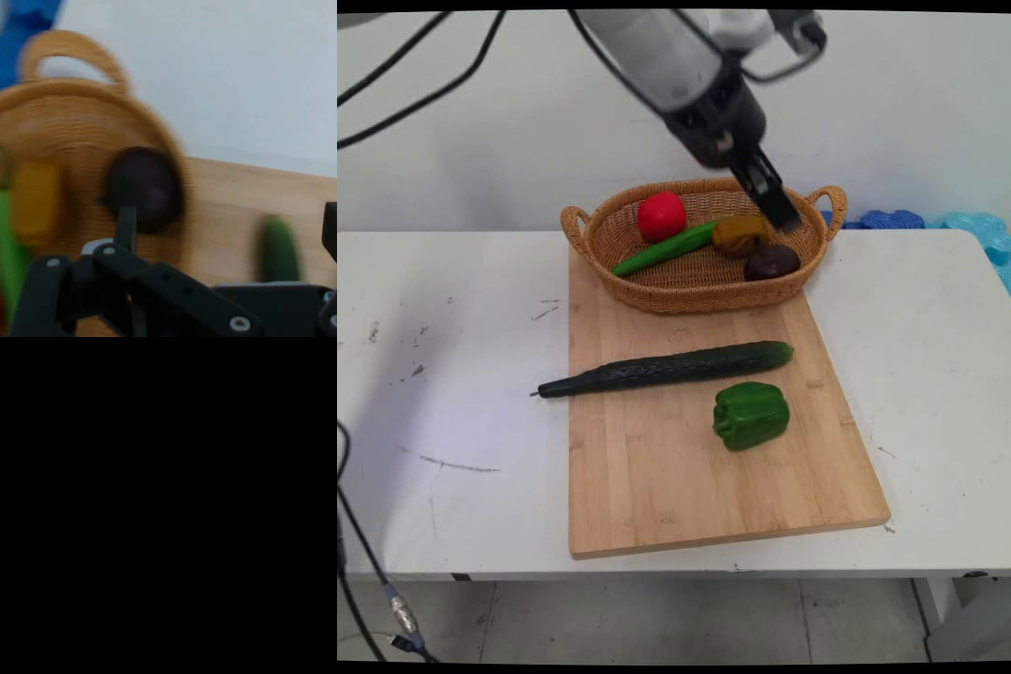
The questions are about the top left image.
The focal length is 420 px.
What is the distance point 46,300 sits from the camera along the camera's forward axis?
0.360 ft

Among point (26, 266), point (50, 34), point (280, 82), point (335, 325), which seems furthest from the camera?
point (280, 82)

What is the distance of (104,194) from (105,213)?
5.8cm

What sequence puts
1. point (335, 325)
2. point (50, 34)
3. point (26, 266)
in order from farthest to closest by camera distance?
point (26, 266) → point (50, 34) → point (335, 325)

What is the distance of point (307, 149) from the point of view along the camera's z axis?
0.457 m

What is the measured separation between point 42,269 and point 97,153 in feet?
1.134

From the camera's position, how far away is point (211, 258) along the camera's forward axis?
42.6 centimetres

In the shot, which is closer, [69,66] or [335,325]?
[335,325]

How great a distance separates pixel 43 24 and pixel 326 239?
0.569m

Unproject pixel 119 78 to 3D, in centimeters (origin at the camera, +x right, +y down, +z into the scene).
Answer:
(-4.6, -8.3, 39.0)

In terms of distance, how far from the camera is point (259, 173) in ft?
1.457

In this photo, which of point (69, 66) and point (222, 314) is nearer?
point (222, 314)

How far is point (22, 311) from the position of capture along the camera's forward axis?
4.16 inches

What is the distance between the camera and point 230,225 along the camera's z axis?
0.433 meters

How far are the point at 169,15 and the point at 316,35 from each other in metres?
0.175

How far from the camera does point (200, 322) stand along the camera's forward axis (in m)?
0.095

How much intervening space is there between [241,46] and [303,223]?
8.56 inches

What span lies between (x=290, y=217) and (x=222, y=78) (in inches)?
6.93

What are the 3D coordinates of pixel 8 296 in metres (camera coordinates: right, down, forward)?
(-0.156, 0.125, 0.414)

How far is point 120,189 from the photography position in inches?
15.02

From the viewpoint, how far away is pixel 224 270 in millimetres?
421

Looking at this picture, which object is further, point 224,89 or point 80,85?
point 224,89

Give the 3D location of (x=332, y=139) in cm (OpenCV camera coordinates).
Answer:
(17.3, -3.1, 45.7)
